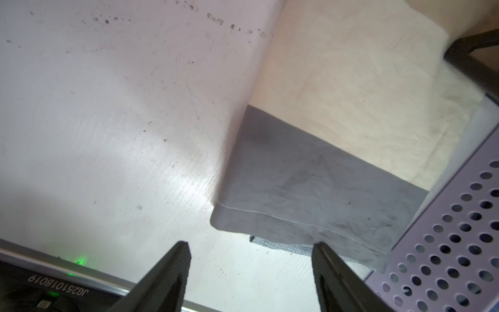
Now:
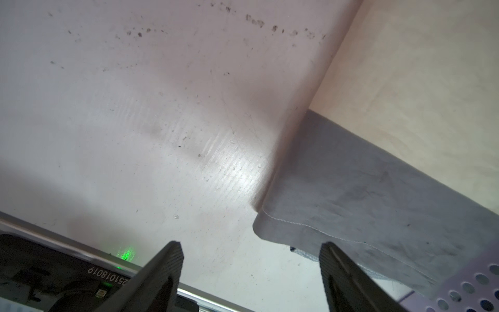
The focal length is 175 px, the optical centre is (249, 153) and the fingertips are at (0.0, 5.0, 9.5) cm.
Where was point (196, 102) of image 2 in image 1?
[162, 87]
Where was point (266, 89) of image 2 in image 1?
[227, 78]
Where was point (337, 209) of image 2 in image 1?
[285, 192]
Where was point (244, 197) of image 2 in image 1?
[210, 183]
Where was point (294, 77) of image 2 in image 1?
[251, 69]
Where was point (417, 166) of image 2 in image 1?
[345, 148]
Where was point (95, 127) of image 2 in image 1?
[53, 109]
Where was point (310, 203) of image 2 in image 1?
[260, 189]
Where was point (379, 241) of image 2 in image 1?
[328, 222]
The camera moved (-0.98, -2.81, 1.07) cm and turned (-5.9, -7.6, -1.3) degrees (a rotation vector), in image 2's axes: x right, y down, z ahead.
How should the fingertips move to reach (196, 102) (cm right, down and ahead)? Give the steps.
Match in image 1: (162, 87)
Lens distortion: small
With the camera's turn undone = (162, 87) rotated by (5.9, 7.6, 1.3) degrees = (188, 68)
Parallax in y = 68 - 102 = -34 px
Pixels from centre = 68 - 153 = -85 px
Depth = (focal length * move down - pixels from centre * move ahead) / parallax = (175 * (-2.81) - (-85) * 1.07) / (-34) = (-491.75 - (-90.95)) / (-34) = -400.8 / (-34) = 11.8 cm
Right of the camera = (x - centre x) * depth / focal length = (196 - 249) * 11.8 / 175 = -3.6 cm
Down from the camera = (y - centre y) * depth / focal length = (102 - 153) * 11.8 / 175 = -3.4 cm
From the fingertips = (right, down, depth) - fingertips = (-3.6, -3.4, 11.8) - (0.0, 5.0, 9.5) = (-3.6, -8.4, 2.3) cm
Is that point where the fingertips would close? no
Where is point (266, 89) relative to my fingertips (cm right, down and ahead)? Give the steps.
Match in image 1: (227, 78)
Lens distortion: small
With the camera's turn undone = (227, 78) rotated by (5.9, 7.6, 1.3) degrees = (252, 56)
Parallax in y = 56 - 89 = -33 px
Pixels from centre = 56 - 153 = -97 px
Depth = (focal length * move down - pixels from centre * move ahead) / parallax = (175 * (-2.81) - (-97) * 1.07) / (-33) = (-491.75 - (-103.79)) / (-33) = -387.96 / (-33) = 11.8 cm
Right of the camera ≈ 1.2 cm
Down from the camera ≈ -4.1 cm
From the fingertips = (right, down, depth) - fingertips = (1.2, -4.1, 11.8) - (0.0, 5.0, 9.5) = (1.2, -9.1, 2.3) cm
Is that point where the fingertips would close? no
